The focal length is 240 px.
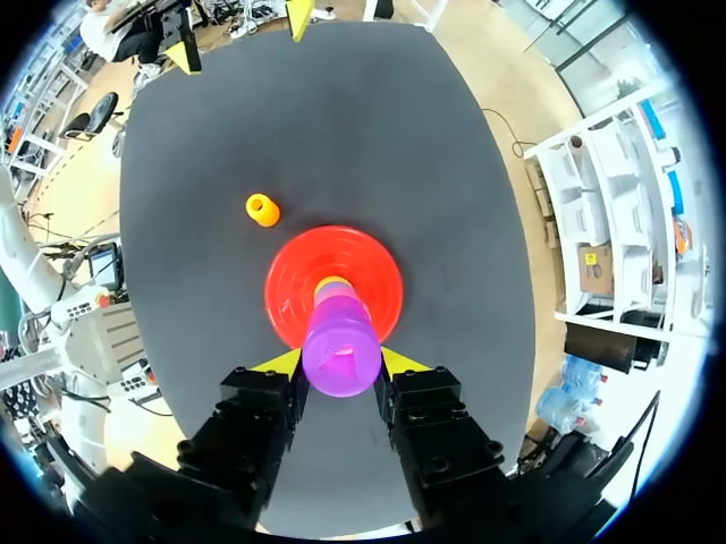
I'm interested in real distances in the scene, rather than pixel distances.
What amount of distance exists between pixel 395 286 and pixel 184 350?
32.3 cm

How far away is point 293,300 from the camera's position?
0.28 m

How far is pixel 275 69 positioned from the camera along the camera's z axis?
293mm

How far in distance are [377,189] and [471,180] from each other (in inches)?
6.18

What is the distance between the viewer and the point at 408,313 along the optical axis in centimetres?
31.5

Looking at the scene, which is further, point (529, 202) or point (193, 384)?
point (529, 202)

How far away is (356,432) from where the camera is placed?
308 millimetres

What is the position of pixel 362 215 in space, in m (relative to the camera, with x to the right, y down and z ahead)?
(0.017, -0.064, 0.308)

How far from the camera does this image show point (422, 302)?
31.7 cm

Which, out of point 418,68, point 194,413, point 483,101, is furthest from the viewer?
point 483,101

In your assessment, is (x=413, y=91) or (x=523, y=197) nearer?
(x=413, y=91)

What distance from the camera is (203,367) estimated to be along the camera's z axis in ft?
0.94

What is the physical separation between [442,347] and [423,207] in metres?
0.20

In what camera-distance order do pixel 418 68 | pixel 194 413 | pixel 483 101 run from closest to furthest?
1. pixel 194 413
2. pixel 418 68
3. pixel 483 101

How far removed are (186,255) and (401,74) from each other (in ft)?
1.49

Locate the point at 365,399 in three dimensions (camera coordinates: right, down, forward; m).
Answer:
(0.024, 0.196, 0.309)

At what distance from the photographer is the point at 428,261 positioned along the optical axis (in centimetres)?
31.7

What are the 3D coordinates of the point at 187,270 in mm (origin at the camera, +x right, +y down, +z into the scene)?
(-228, 8, 285)

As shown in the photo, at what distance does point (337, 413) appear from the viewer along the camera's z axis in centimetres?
30.5

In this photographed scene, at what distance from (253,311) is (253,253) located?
0.250ft

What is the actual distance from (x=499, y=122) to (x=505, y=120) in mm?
78

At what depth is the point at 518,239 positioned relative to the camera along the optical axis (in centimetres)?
33.3

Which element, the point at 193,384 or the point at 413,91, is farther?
the point at 413,91
